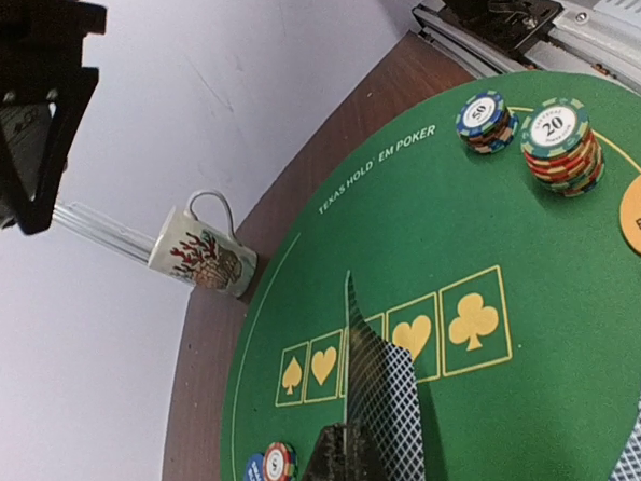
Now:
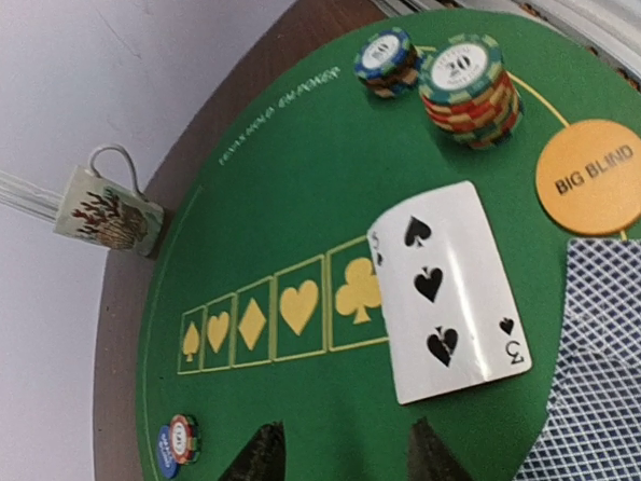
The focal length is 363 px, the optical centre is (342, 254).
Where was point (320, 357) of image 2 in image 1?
[434, 382]
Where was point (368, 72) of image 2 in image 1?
[470, 131]
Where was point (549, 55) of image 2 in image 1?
[622, 111]
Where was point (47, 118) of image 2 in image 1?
[139, 161]
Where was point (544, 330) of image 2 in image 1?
[633, 342]
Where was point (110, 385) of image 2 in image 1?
[189, 417]
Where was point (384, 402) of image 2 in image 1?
[496, 418]
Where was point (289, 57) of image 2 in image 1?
[382, 115]
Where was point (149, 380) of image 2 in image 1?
[239, 412]
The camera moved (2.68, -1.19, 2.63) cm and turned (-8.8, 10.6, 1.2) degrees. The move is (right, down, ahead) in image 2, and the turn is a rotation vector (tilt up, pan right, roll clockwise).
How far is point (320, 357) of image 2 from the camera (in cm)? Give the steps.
In image 1: (434, 382)
Lens distortion: too large to triangulate
Depth ≈ 18.1 cm
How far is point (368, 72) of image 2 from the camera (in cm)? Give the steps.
In image 1: (470, 131)
Lens distortion: too large to triangulate
Depth ≈ 19.1 cm
